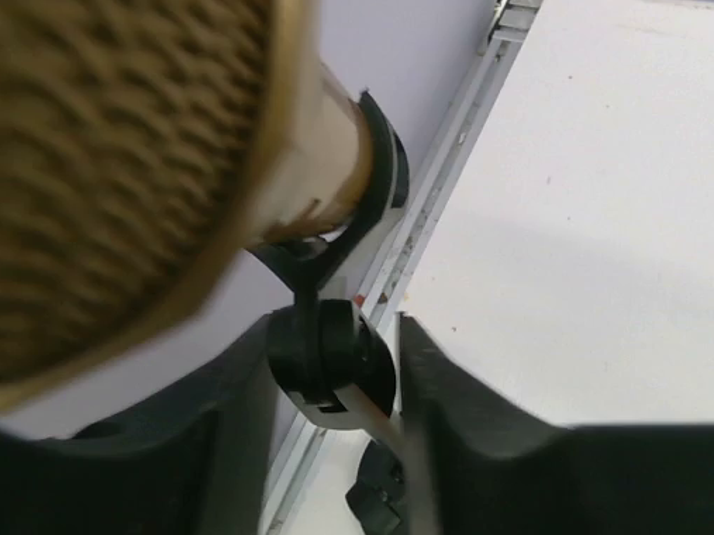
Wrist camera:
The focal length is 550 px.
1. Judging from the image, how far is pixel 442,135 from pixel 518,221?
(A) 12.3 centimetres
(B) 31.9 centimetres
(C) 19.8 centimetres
A
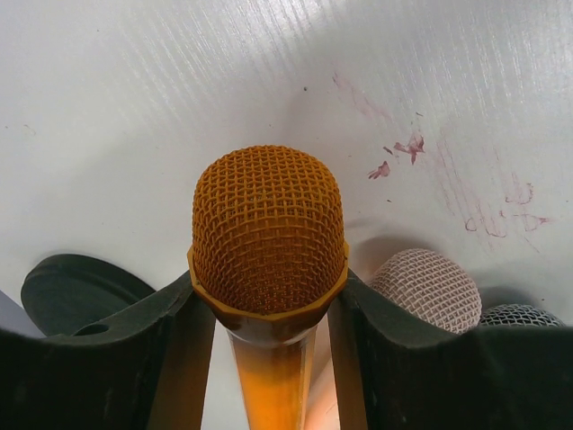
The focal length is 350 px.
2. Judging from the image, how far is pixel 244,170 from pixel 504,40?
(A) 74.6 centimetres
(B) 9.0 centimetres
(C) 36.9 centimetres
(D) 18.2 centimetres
B
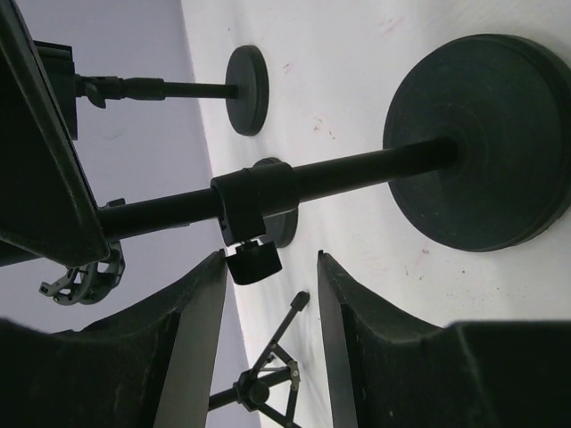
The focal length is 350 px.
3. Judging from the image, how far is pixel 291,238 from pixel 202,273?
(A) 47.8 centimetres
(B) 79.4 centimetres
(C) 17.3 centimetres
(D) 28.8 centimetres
D
